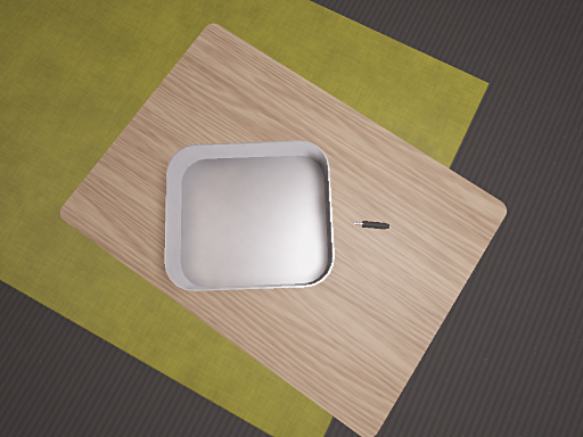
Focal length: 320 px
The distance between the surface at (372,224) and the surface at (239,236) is 8in.
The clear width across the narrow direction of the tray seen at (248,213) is 8in.
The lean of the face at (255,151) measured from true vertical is 1°.
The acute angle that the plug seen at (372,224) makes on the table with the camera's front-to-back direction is 84°.
